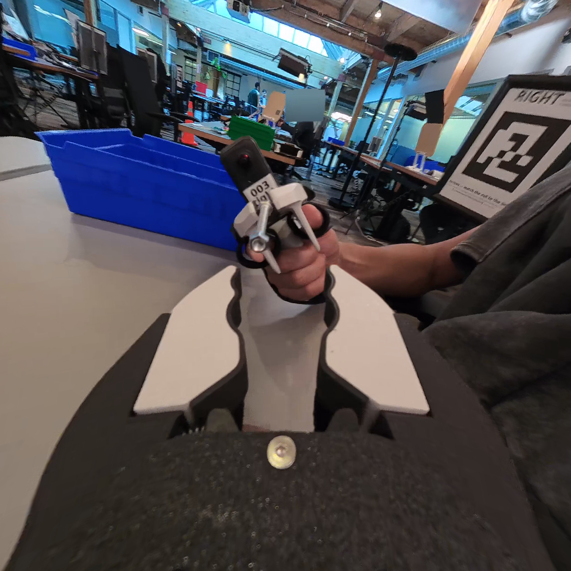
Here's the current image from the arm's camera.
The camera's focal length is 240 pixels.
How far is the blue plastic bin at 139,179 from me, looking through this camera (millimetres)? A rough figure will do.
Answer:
326 millimeters.
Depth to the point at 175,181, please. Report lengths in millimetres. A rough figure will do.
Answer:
326 millimeters.
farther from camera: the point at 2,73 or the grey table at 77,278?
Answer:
The point at 2,73.
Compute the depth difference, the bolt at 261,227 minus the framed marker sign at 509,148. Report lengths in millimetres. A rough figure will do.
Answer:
-439 millimeters.
